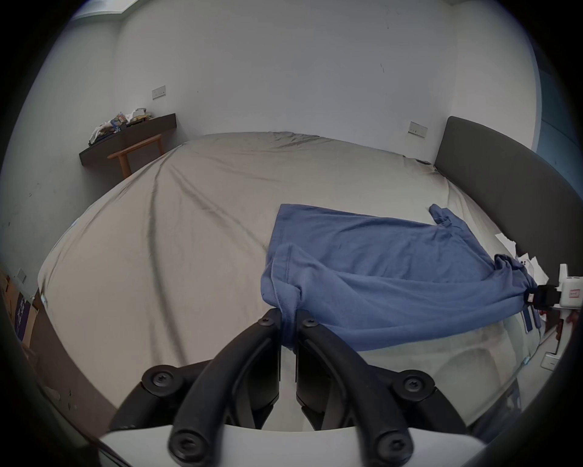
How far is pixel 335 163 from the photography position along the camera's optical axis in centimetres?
69.1

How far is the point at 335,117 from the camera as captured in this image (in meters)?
1.043

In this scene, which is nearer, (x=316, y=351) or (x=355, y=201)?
(x=316, y=351)

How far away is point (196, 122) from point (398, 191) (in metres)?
1.534

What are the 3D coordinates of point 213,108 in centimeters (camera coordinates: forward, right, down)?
(103.9, -61.9, -99.1)

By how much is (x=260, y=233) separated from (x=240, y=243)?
0.046m

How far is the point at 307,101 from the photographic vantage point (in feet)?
3.242

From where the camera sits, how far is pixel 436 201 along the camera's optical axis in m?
0.544

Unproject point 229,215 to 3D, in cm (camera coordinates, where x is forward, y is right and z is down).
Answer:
(37.0, -14.0, -4.3)

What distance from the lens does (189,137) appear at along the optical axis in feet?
3.928

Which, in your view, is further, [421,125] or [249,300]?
[421,125]

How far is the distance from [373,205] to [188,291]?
1.578 ft

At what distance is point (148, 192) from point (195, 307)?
48.0 centimetres

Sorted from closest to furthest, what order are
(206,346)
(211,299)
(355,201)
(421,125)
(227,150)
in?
(206,346) → (211,299) → (355,201) → (227,150) → (421,125)

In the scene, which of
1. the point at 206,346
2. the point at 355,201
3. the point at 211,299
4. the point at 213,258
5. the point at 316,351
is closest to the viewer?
the point at 316,351

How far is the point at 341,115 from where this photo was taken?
3.365 ft

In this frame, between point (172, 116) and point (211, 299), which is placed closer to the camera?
point (211, 299)

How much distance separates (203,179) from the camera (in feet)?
1.667

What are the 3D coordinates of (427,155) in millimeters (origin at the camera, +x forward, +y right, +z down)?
(1080, 1154, -670)

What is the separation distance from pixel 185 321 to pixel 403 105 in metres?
1.612

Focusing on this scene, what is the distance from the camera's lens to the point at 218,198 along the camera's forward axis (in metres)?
0.420

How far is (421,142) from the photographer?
3.358 ft

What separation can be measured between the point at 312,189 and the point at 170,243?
1.275 feet
